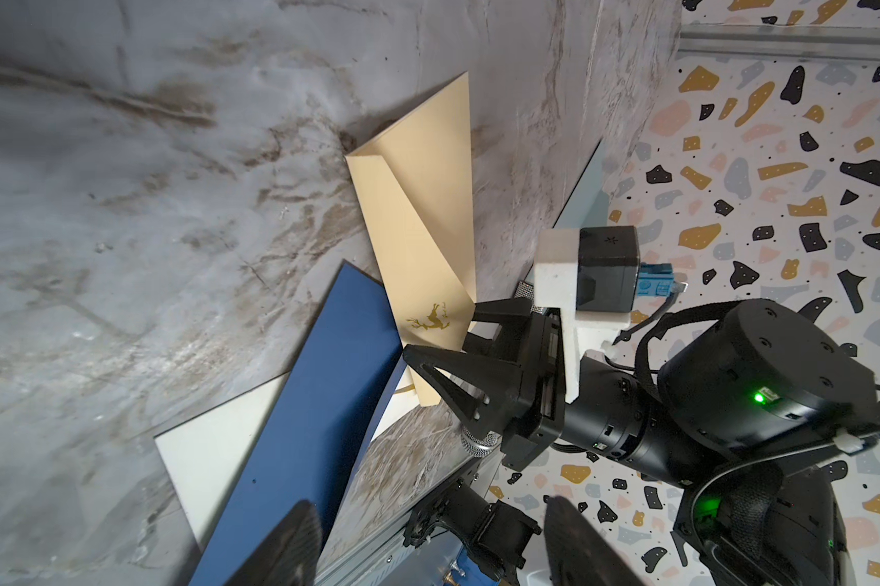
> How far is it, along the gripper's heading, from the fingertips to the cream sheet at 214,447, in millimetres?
70 mm.
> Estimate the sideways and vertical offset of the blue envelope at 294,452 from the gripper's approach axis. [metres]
0.090 m to the left, 0.083 m down.
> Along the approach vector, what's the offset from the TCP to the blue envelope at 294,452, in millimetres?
100 mm.
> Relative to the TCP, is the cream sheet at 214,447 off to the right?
No.
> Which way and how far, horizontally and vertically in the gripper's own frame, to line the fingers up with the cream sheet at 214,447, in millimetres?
114 mm to the left, 48 mm down.
